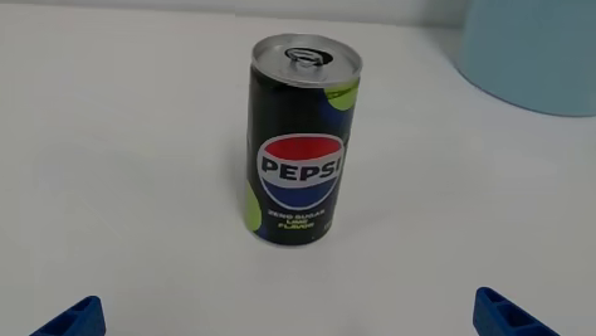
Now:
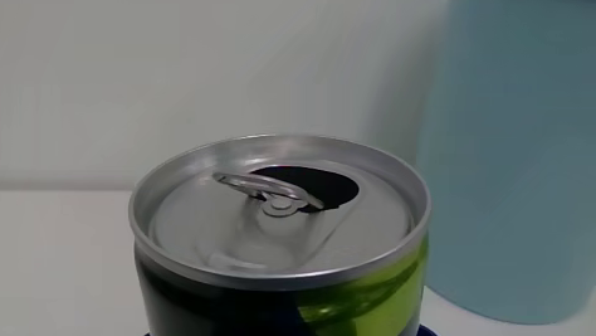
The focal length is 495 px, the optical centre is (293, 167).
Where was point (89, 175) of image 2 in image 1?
out of view
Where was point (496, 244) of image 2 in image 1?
[545, 36]
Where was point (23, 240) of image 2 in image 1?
[137, 41]
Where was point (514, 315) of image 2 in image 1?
[553, 103]
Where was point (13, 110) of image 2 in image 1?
out of view
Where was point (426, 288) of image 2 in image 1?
[478, 88]
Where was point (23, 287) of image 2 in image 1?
[148, 69]
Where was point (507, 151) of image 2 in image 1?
out of view
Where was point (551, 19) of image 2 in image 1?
out of view
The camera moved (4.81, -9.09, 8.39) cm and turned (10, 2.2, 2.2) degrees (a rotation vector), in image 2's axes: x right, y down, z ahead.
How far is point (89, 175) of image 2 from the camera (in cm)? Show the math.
Match in image 1: out of view, so can't triangulate
Depth by eye ≈ 45.7 cm
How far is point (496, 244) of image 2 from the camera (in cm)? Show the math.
Match in image 1: (545, 36)
Lens distortion: small
With the camera's turn undone = (545, 36) rotated by (-10, -2.2, -2.2) degrees = (511, 118)
Parallax in y = 118 - 244 = -126 px
Pixels from centre = 118 - 167 = -49 px
Depth = (focal length × move down - pixels from centre × move ahead) / parallax = (495 × (-9.09) - (-49) × 8.39) / (-126) = (-4499.55 - (-411.11)) / (-126) = -4088.44 / (-126) = 32.4 cm
